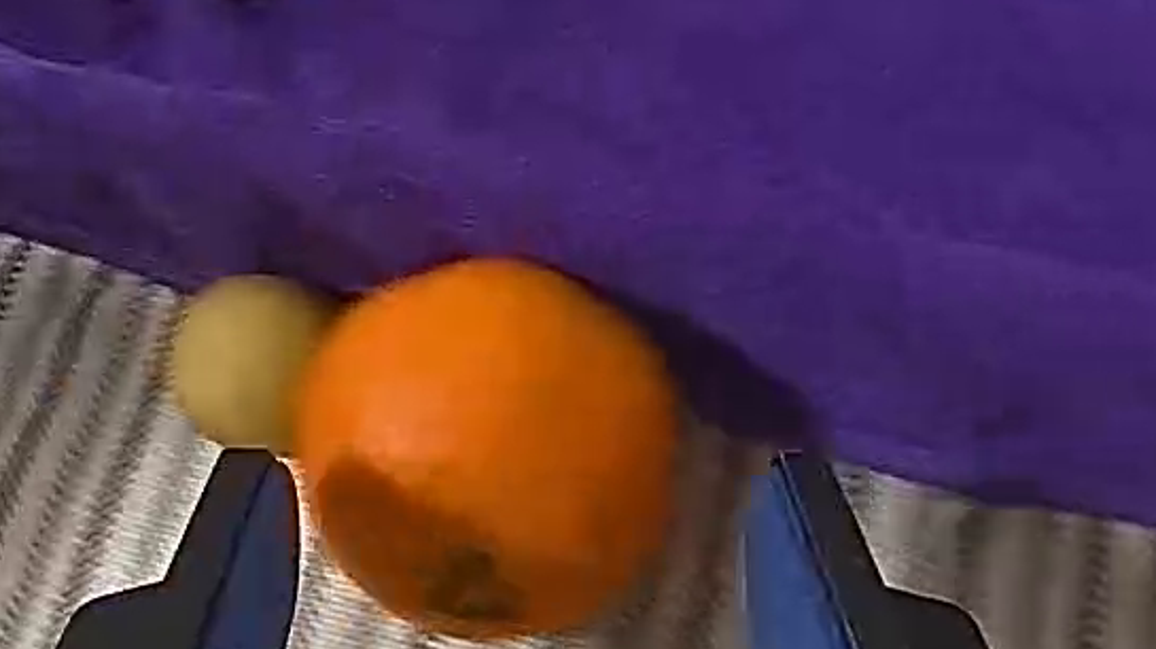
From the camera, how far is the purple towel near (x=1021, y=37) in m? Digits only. 0.179
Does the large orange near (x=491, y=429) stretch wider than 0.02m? Yes
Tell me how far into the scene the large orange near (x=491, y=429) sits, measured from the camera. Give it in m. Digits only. 0.124
